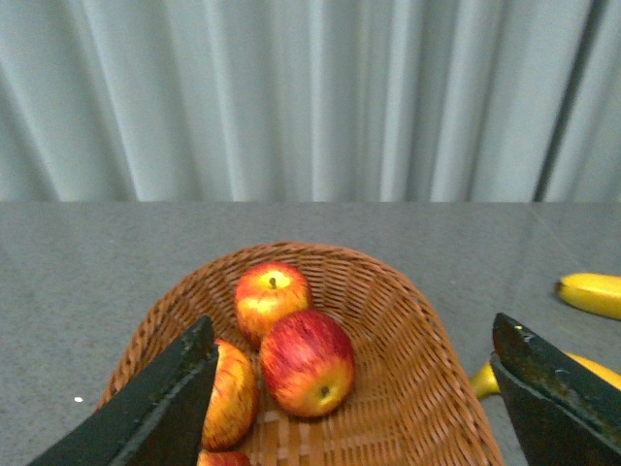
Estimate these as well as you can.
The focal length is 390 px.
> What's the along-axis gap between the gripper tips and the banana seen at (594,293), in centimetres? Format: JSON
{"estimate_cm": 22.7}
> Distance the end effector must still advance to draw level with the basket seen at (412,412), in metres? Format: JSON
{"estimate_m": 0.102}
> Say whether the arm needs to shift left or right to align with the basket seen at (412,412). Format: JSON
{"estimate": "right"}
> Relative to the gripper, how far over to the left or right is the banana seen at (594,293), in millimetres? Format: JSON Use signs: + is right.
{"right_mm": 276}
